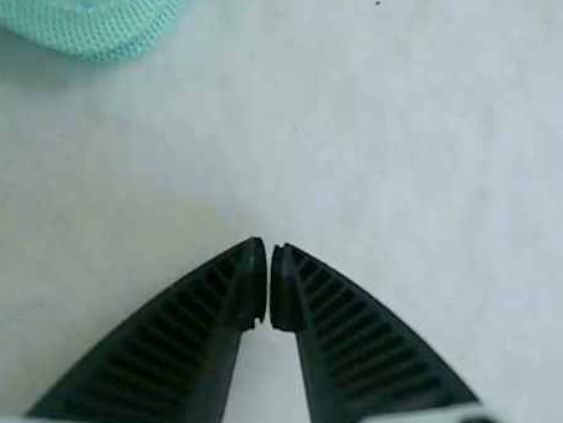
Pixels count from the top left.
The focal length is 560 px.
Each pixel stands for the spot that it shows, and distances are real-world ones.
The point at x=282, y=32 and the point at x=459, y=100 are 0.060 m apart.
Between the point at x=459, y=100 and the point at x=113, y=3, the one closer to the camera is the point at x=113, y=3.
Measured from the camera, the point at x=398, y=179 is 0.174 m away.
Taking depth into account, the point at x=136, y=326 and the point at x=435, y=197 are 0.107 m apart.
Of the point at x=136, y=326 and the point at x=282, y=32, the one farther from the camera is the point at x=282, y=32.
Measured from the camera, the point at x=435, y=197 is 0.176 m away.
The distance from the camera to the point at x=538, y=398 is 0.183 m.
